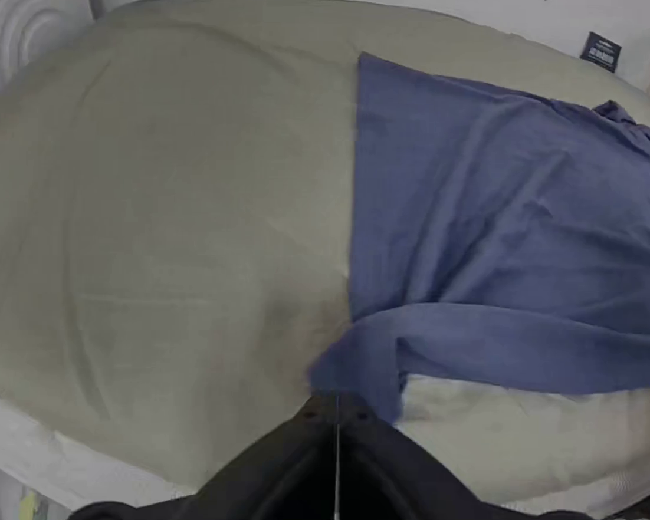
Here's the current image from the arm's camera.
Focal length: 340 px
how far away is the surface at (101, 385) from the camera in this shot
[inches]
~6.9 inches
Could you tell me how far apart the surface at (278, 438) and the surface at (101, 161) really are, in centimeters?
~33.5 centimeters
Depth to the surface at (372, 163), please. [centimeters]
~29.9 centimeters
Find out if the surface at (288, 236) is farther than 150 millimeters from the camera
Yep
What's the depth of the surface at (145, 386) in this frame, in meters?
~0.178 meters
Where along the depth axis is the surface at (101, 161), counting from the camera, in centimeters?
~28.8 centimeters
